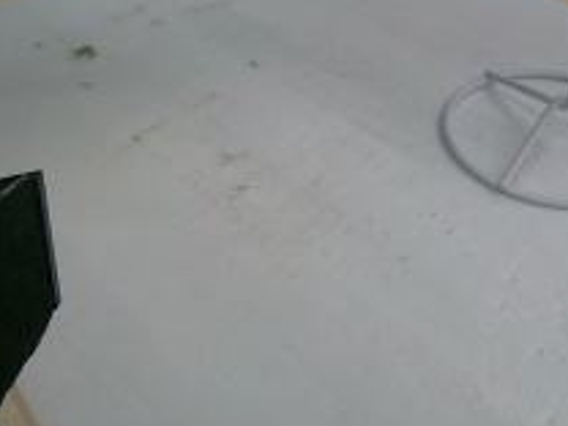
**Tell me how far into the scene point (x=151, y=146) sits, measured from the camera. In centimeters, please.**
approximately 41.1 cm

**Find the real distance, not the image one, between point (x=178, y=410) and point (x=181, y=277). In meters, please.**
approximately 0.077 m

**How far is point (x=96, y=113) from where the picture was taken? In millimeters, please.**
approximately 446 mm

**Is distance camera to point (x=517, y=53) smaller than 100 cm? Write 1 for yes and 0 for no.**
1

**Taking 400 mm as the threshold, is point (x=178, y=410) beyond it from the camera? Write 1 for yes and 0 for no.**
0

